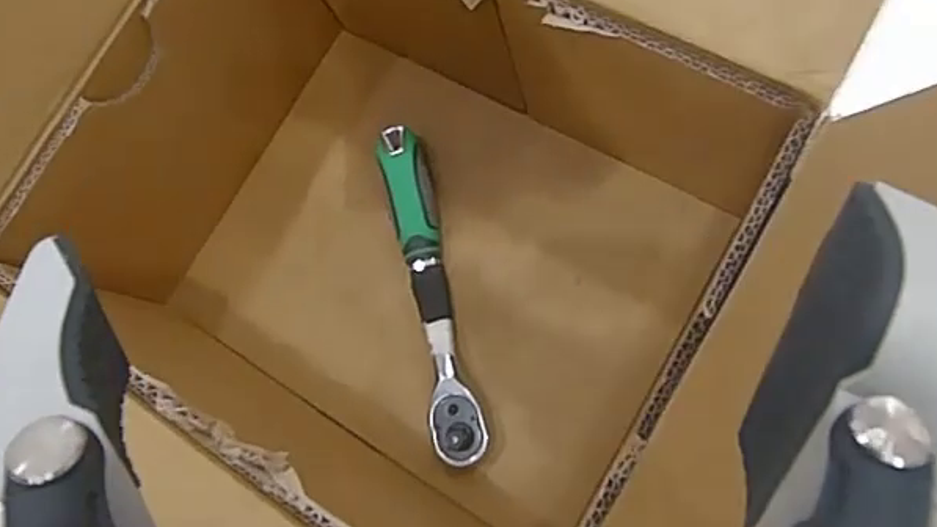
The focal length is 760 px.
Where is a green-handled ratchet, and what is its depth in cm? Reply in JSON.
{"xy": [455, 424], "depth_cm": 40.6}
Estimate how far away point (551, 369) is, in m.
0.424
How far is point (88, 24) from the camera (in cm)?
35.4
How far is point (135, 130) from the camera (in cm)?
39.6
